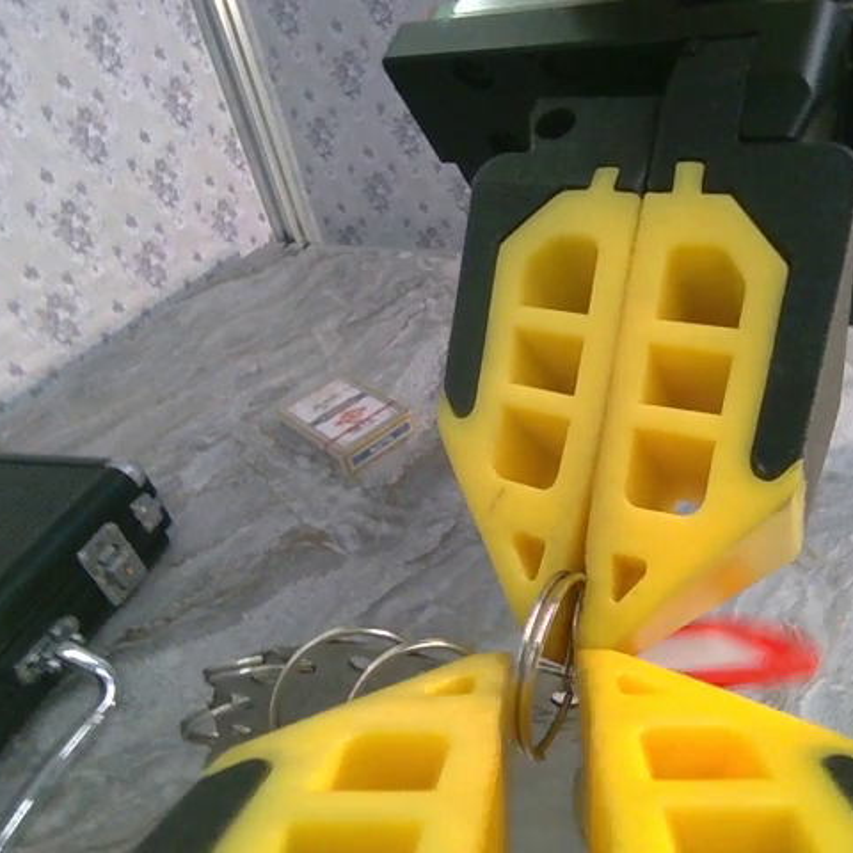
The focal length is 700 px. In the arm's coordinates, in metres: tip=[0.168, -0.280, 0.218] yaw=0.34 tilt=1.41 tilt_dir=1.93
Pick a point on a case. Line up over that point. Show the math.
Case: pixel (27, 551)
Going straight down, the gripper lands at: (542, 690)
Error right in the image ≈ -0.268 m
Error up in the image ≈ 0.181 m
Image right, in the arm's axes = (cos(yaw), sin(yaw)) = (cos(0.34), sin(0.34)) = (0.943, 0.333)
Image up, in the arm's axes = (-sin(yaw), cos(yaw)) = (-0.333, 0.943)
Move = error right × image right + error up × image up = -0.268 × (0.943, 0.333) + 0.181 × (-0.333, 0.943) = (-0.313, 0.081) m
Goal = tip + move = (0.168, -0.280) + (-0.313, 0.081) = (-0.145, -0.199) m
Distance to move = √((-0.313)² + 0.081²) = 0.323 m
Already lined up (within 0.02 m)? 0.323 ≥ 0.02, so no
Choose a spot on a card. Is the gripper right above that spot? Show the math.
Card: pixel (347, 423)
Going straight down, the gripper lands at: (542, 690)
Error right in the image ≈ -0.153 m
Error up in the image ≈ 0.328 m
Image right, in the arm's axes = (cos(yaw), sin(yaw)) = (cos(0.34), sin(0.34)) = (0.943, 0.333)
Image up, in the arm's axes = (-sin(yaw), cos(yaw)) = (-0.333, 0.943)
Move = error right × image right + error up × image up = -0.153 × (0.943, 0.333) + 0.328 × (-0.333, 0.943) = (-0.254, 0.258) m
Goal = tip + move = (0.168, -0.280) + (-0.254, 0.258) = (-0.086, -0.022) m
Distance to move = √((-0.254)² + 0.258²) = 0.362 m
Lined up (within 0.02 m)? 0.362 ≥ 0.02, so no
